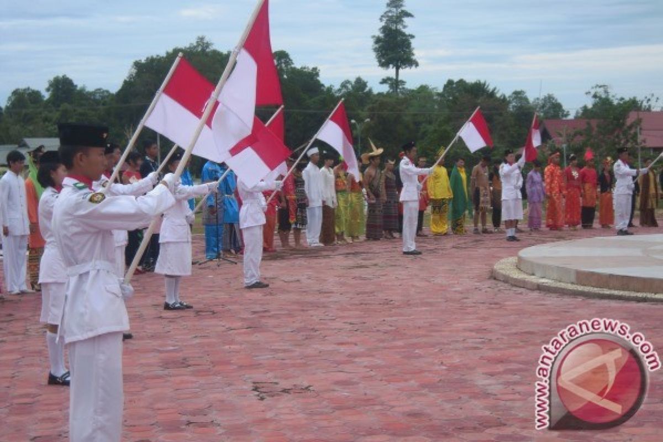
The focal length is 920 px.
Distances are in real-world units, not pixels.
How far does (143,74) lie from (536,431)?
70854mm

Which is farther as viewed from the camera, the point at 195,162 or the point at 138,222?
the point at 195,162

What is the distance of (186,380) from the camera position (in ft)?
24.4

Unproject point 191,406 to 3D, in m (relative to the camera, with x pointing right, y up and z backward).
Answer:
(-1.01, -1.34, -6.66)

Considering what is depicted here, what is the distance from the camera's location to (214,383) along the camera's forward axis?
7.32 m

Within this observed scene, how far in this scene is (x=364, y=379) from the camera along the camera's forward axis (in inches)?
287

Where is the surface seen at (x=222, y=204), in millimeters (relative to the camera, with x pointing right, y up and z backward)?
(-2072, 311, -17609)

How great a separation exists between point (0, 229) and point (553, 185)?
46.7 feet

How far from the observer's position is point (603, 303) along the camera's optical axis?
10688 mm

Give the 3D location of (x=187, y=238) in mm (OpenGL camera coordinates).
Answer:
(-1732, -216, -11102)

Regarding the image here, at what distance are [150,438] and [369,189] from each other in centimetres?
1556

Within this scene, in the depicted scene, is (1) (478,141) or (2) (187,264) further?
(1) (478,141)

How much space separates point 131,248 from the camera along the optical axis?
16.1 metres

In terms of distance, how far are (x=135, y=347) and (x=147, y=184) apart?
176 centimetres

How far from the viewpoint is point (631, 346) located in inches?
185

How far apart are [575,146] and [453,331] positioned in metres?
37.4

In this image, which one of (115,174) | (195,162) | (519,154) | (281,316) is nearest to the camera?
(115,174)

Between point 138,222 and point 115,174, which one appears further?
point 115,174

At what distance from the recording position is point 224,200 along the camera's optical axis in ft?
57.6

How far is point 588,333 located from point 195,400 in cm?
329

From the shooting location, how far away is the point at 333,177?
2059 cm

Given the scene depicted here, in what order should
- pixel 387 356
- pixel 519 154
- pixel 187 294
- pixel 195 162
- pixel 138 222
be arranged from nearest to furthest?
pixel 138 222, pixel 387 356, pixel 187 294, pixel 519 154, pixel 195 162

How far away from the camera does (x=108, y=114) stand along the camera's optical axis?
72812mm
